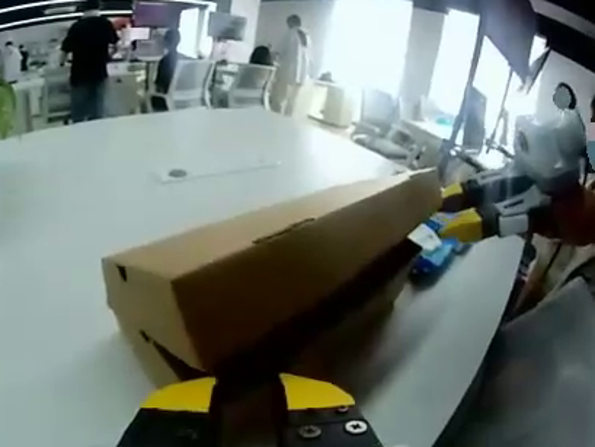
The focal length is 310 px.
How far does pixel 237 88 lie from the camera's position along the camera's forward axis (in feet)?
9.645

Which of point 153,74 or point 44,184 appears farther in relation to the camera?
point 153,74

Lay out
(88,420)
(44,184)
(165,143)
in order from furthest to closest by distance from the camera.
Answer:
1. (165,143)
2. (44,184)
3. (88,420)

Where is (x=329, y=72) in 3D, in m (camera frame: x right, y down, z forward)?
(0.634, -2.641, 4.920)

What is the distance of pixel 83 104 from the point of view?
6.784 feet

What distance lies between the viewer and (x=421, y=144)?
93.60 inches

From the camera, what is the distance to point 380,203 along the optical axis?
215 millimetres

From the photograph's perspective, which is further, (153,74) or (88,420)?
(153,74)

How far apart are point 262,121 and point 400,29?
460.1cm

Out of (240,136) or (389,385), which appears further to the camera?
(240,136)

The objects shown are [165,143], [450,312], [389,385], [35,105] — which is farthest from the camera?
[35,105]

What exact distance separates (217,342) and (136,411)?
0.161 metres

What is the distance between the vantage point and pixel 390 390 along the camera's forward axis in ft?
0.858

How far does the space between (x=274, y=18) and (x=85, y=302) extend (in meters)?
6.930

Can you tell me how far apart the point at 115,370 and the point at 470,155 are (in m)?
1.147

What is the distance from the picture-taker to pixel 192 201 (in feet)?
1.612

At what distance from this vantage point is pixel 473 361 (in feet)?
1.017

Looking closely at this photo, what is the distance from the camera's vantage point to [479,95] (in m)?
0.985

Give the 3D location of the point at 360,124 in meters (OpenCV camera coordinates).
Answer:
(0.628, -0.960, 2.857)

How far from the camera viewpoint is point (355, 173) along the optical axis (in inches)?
30.83

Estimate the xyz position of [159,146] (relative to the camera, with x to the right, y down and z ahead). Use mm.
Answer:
(-342, -200, 703)

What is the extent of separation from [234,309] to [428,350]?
293 millimetres

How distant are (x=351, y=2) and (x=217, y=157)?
5606 millimetres
